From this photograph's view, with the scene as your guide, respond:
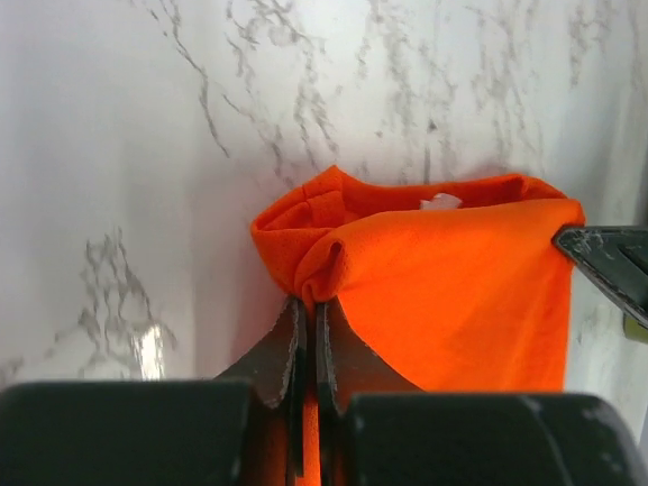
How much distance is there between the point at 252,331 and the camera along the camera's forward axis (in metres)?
0.18

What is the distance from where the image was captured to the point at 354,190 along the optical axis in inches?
7.39

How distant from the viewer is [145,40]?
0.442ft

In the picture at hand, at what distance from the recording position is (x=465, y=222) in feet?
0.67

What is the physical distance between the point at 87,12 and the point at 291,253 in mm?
92

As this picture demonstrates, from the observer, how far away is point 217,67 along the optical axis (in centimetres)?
15.0

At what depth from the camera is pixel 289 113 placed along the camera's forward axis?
0.17 m

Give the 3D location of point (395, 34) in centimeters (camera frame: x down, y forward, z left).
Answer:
(-9.3, 19.7, -3.2)

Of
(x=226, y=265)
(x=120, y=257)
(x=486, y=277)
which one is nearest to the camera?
(x=120, y=257)

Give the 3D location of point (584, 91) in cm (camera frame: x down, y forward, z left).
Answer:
(-10.9, 31.8, -18.7)

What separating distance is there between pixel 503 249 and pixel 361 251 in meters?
0.12

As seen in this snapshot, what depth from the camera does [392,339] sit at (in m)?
0.20

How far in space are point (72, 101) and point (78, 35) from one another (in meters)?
0.02

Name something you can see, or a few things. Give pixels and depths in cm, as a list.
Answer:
- small white tag (441,200): 22.2 cm
- orange t-shirt (457,304): 23.0 cm

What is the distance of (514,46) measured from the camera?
0.26 meters

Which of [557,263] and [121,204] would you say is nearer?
[121,204]

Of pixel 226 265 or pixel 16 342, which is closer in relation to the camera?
pixel 16 342

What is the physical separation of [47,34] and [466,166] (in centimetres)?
20.2
